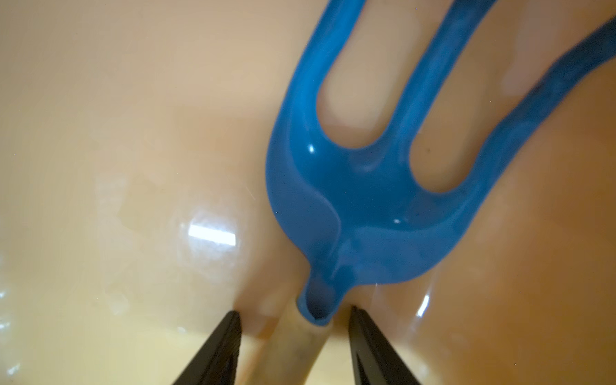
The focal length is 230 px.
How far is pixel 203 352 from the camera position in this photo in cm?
7.0

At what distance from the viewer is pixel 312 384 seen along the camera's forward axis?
109mm

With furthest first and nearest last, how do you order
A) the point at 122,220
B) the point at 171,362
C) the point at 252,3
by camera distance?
the point at 171,362
the point at 122,220
the point at 252,3

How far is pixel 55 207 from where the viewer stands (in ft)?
0.279

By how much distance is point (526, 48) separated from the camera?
0.221ft

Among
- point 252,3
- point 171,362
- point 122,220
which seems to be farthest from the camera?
point 171,362

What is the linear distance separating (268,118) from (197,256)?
0.060m

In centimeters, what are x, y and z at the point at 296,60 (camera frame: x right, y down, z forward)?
(-0.3, -3.7, 7.0)

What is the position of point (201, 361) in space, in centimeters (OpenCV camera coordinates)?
(-3.1, 4.6, 6.7)

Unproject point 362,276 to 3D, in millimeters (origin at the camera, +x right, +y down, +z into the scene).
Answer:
(20, 28, 86)

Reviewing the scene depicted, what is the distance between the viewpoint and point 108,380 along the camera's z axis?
11.3 centimetres

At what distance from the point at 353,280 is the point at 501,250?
2.18 inches

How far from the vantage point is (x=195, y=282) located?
3.82 inches

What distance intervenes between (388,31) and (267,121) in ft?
0.141

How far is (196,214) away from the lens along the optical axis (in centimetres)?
8.7

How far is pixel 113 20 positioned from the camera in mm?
68

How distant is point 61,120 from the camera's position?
7.6 centimetres

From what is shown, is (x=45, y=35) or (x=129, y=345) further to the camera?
(x=129, y=345)

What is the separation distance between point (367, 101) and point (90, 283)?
0.132 m

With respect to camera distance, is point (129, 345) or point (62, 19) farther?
point (129, 345)

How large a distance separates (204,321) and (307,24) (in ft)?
0.379

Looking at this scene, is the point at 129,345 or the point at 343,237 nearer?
the point at 343,237
